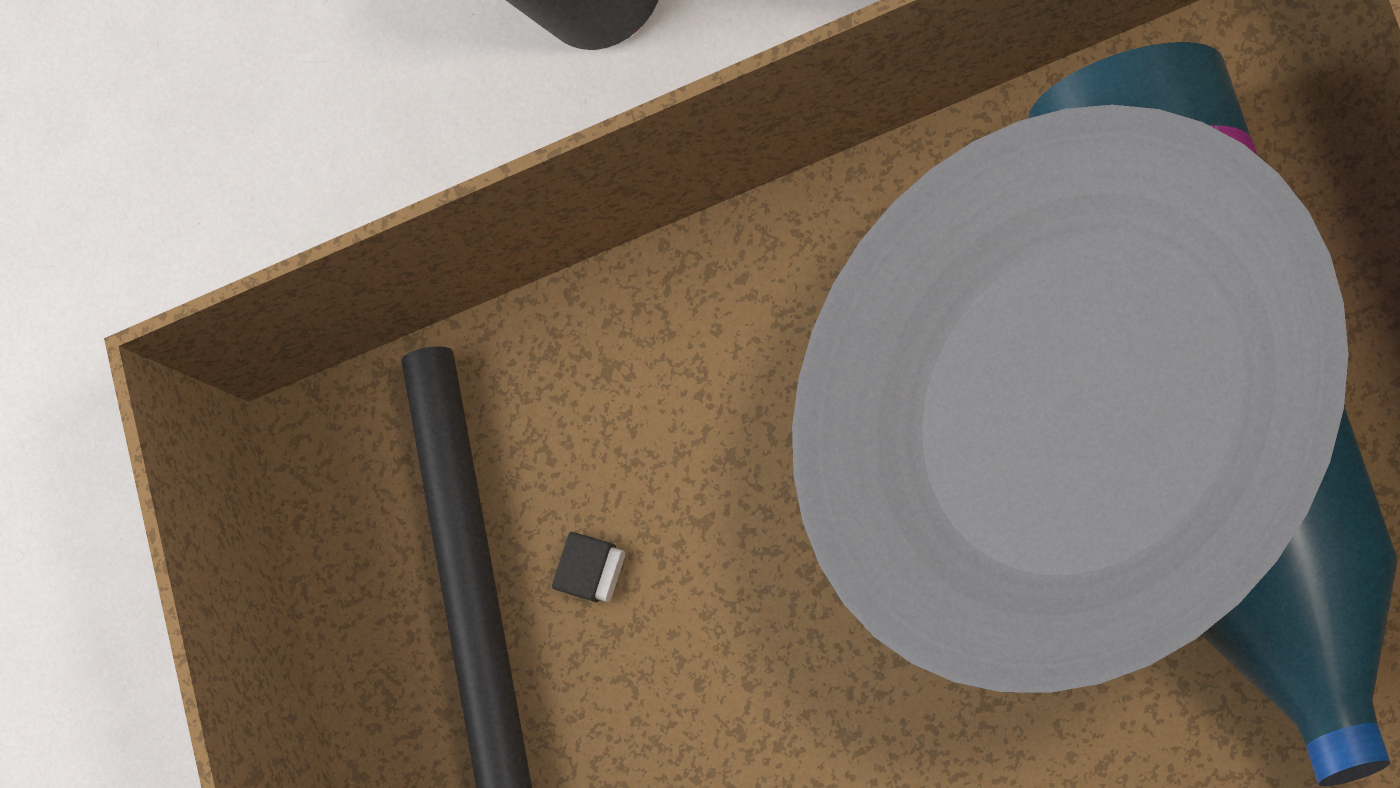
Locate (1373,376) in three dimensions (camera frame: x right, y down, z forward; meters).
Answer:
(0.286, -0.007, 1.464)

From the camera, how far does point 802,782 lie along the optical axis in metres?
1.525

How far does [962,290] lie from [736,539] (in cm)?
18.0

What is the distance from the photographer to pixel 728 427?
62.11 inches

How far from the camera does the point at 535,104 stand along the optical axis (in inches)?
65.33

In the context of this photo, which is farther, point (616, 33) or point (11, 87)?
point (11, 87)

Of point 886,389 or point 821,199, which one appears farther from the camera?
point 821,199

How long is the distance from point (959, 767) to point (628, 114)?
0.318 metres

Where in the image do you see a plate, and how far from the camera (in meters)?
[1070, 399], 1.415 meters

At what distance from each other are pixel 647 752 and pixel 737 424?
15.4cm

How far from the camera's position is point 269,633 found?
5.283 feet

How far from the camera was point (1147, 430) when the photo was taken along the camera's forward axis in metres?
1.392

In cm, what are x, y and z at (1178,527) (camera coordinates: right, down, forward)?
(19.0, 5.3, 137.1)

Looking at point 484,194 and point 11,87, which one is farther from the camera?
point 11,87

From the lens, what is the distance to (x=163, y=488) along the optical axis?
1.566 metres

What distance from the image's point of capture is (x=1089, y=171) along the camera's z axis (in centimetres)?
143.2

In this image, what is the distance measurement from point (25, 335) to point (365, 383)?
0.203 meters

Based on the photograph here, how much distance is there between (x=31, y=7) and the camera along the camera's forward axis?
5.879ft
